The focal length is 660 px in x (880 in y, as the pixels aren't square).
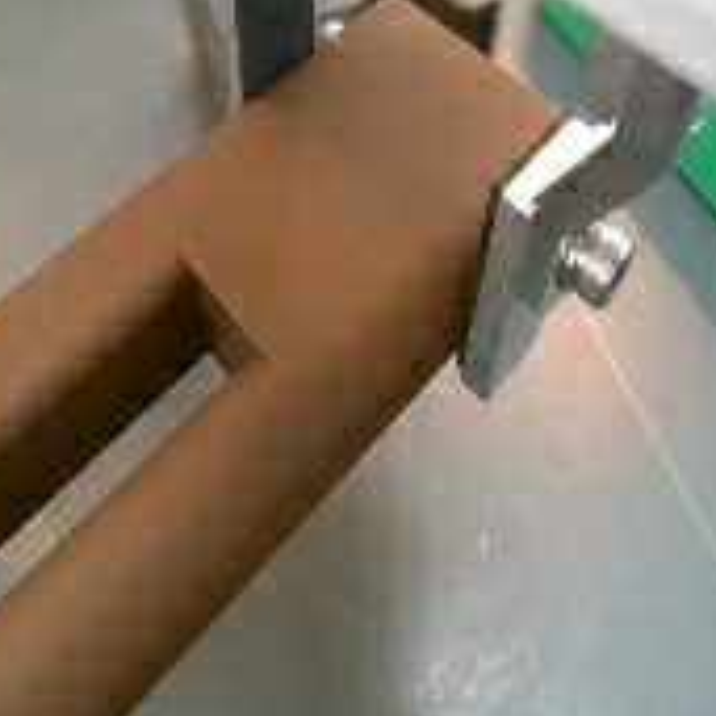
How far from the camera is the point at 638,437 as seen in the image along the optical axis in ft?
0.822

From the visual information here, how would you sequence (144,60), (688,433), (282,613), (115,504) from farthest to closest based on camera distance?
(144,60), (688,433), (282,613), (115,504)

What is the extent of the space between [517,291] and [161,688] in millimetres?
147

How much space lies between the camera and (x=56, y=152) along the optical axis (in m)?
0.308

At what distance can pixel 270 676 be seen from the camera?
0.666 feet

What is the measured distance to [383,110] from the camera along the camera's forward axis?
0.499ft

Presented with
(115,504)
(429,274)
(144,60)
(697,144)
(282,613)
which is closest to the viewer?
(115,504)

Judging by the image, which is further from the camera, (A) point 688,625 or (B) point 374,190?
(A) point 688,625

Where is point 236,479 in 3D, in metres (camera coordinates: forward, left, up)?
(0.113, 0.021, -0.016)

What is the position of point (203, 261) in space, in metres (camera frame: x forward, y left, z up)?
(0.132, 0.032, 0.015)

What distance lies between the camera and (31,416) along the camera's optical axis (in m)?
0.121

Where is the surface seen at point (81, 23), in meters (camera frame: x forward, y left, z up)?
(0.356, 0.153, 0.139)

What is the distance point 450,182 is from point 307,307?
39mm

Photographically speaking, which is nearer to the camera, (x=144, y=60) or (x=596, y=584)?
(x=596, y=584)

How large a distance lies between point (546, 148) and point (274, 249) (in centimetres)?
5.4

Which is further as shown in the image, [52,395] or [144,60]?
[144,60]

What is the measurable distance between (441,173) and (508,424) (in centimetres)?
12.4

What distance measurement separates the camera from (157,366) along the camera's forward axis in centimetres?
13.9

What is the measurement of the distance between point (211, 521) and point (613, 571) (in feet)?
0.536

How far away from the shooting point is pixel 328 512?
0.753 ft

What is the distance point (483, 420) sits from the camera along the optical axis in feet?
0.820

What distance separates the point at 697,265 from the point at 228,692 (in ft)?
0.776

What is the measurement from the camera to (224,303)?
0.127 m
